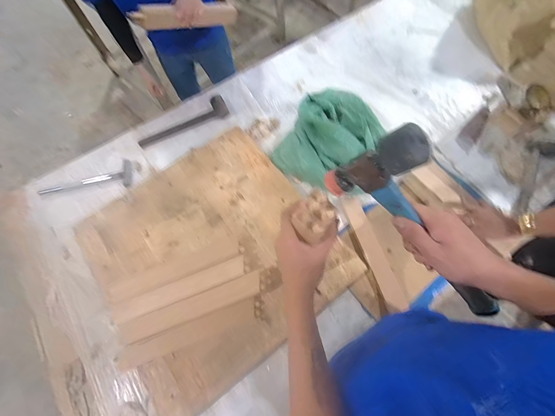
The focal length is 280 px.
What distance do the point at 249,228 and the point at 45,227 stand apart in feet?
1.966

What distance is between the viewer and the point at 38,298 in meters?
0.740

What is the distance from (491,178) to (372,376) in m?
0.753

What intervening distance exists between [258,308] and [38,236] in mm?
676

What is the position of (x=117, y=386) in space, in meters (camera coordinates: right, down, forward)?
(-0.379, 0.424, 0.654)

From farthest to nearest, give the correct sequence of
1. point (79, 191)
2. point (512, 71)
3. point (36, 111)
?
point (36, 111) > point (512, 71) > point (79, 191)

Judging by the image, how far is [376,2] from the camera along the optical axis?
123.6 centimetres

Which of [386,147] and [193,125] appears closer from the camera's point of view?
[386,147]

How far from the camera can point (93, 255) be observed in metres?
0.752

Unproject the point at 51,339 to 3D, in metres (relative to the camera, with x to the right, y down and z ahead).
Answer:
(-0.567, 0.330, 0.691)

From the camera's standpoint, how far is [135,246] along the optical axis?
0.747m

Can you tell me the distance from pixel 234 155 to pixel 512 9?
42.80 inches

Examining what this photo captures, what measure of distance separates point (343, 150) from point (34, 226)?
918mm

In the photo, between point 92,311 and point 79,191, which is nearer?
point 92,311

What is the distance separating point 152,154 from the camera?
91.0cm

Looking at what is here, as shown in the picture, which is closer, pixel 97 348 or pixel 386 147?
pixel 386 147

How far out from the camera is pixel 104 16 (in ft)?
3.311

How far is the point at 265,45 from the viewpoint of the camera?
7.577ft

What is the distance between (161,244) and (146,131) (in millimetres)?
422

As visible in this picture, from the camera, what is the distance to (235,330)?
66.3 centimetres

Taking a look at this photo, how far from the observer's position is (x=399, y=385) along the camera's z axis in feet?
1.037

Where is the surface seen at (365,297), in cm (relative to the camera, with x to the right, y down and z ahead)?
(22.8, 23.2, 71.7)

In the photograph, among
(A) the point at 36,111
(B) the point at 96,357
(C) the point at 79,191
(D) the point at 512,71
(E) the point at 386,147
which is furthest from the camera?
(A) the point at 36,111
